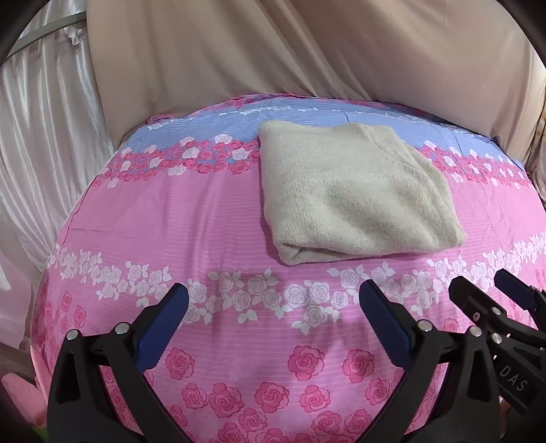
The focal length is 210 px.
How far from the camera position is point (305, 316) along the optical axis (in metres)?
0.201

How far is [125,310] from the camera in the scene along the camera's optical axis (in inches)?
8.09

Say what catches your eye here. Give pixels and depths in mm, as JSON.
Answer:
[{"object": "flowered bed sheet", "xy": [191, 218], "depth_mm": 285}]

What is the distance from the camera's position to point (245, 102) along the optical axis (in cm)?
52.9

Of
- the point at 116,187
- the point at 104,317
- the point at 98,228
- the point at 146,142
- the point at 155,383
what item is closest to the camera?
the point at 155,383

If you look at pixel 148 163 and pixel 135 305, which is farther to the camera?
pixel 148 163

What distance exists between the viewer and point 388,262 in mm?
230

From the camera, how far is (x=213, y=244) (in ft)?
0.836

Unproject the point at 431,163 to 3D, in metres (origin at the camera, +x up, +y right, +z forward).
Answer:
(0.089, 0.235, 0.237)

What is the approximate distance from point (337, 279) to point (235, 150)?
0.293m

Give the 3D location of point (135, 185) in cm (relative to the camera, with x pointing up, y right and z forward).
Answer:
(7.5, -26.9, 34.4)

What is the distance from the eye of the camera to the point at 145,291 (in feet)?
0.725

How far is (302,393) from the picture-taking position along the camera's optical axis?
153 millimetres

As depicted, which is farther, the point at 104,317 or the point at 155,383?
the point at 104,317

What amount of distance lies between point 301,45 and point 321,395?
654mm

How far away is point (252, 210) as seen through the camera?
0.288 metres

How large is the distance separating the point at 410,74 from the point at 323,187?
0.467m

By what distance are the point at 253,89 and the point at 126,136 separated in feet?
1.304
